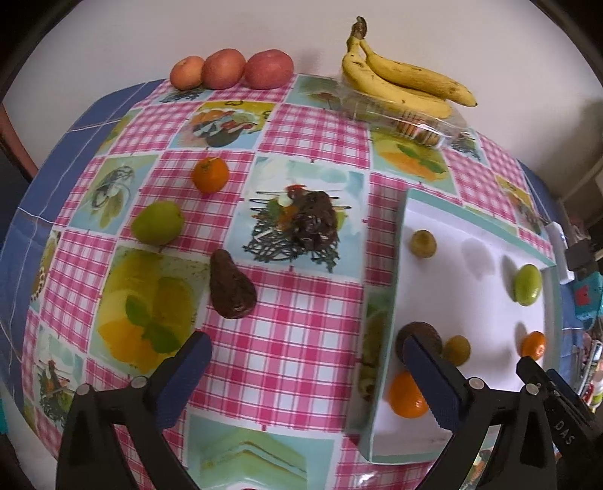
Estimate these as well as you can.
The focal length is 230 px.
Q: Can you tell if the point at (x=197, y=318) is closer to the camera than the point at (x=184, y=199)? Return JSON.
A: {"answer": true}
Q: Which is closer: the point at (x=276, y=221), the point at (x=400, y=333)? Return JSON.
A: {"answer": "point at (x=400, y=333)"}
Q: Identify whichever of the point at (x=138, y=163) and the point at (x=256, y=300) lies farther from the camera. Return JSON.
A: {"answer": "point at (x=138, y=163)"}
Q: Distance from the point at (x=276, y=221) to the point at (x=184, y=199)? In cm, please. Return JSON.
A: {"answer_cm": 9.8}
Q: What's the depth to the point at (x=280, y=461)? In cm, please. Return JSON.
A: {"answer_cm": 12.9}
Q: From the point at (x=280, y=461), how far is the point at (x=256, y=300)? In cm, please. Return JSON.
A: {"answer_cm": 12.9}
